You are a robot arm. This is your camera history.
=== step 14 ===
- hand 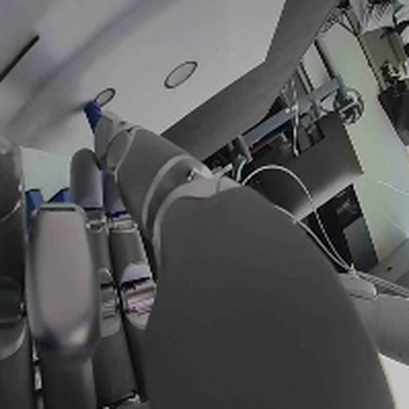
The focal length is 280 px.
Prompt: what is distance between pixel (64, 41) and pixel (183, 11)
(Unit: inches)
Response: about 2.0 in

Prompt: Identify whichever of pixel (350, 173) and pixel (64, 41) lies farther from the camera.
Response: pixel (350, 173)

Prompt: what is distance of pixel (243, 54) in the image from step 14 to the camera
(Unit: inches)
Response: about 8.2 in

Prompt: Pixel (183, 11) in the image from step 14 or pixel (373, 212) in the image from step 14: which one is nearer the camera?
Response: pixel (183, 11) in the image from step 14

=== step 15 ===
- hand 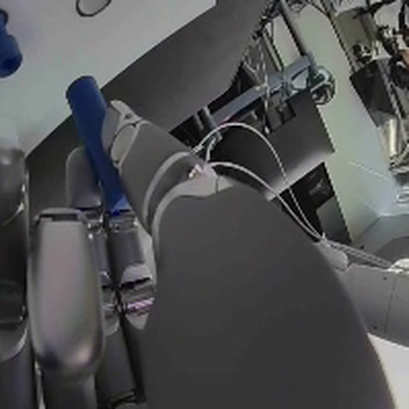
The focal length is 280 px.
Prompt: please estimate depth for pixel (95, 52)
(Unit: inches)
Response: about 6.4 in

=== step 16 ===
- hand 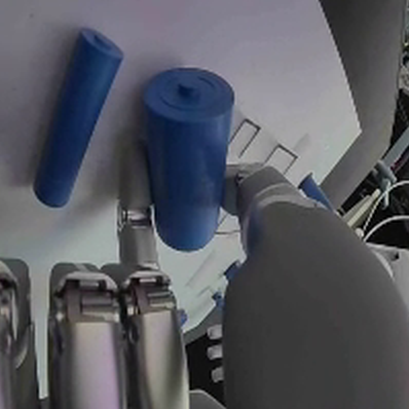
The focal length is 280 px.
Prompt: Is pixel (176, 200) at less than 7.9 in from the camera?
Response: yes

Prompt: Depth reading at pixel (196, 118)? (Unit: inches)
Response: about 3.7 in

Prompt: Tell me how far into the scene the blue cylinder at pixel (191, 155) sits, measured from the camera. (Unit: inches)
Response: about 4.0 in

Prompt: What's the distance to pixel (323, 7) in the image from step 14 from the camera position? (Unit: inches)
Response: about 8.5 in

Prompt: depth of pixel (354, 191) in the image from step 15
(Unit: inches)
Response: about 135.2 in

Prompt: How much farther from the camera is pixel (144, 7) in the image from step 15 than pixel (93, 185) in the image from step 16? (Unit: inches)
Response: 1.5 in

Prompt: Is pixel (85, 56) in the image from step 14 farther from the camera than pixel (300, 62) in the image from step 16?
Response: no

